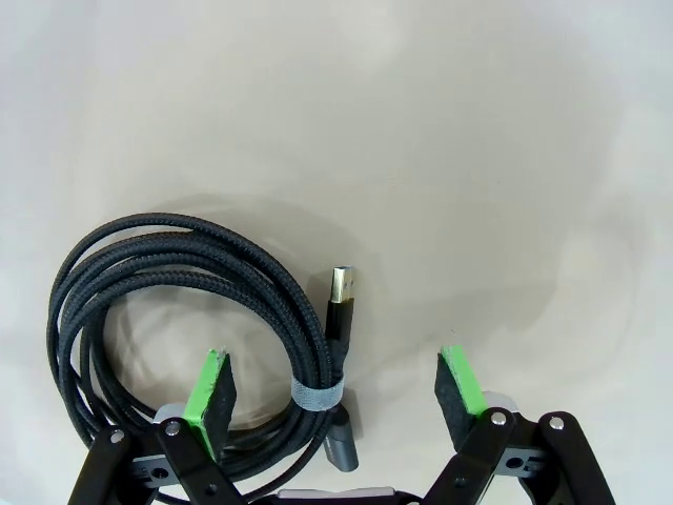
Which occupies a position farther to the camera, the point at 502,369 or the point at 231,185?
the point at 502,369

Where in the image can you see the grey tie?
[315, 396]

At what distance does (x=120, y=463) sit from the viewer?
3.07 inches

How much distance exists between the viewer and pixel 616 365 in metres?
0.167

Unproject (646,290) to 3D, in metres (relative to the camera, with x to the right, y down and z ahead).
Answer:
(0.167, 0.017, 0.155)

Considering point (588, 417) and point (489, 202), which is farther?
point (588, 417)

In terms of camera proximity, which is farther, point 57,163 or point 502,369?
point 502,369

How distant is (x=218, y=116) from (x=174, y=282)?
60 millimetres

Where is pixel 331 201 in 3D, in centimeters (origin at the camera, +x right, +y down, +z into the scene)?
(-0.1, -2.1, 13.6)

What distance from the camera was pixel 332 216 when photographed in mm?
138

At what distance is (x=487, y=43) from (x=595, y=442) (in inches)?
9.36

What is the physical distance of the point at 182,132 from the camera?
126 millimetres

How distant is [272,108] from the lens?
126mm

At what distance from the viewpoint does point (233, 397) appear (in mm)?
139

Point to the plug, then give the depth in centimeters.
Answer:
(342,298), 13.5 centimeters

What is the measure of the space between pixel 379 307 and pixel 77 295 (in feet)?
0.382

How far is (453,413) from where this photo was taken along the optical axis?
115 millimetres

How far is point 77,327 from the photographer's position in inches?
4.68

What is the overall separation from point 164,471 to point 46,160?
130 millimetres
